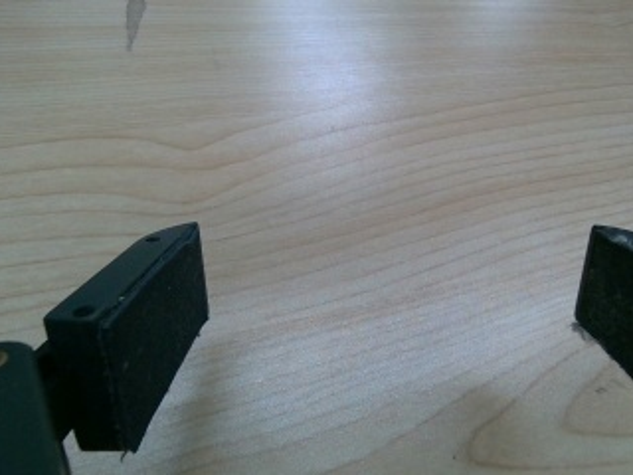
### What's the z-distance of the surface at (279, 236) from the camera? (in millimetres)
137 mm.

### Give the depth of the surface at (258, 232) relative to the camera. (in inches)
5.4 in.

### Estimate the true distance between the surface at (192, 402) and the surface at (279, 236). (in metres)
0.054 m.

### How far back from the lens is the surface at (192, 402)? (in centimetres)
10.7 cm.

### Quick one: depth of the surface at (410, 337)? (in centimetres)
11.9 cm.

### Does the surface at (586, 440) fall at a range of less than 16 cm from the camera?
Yes.

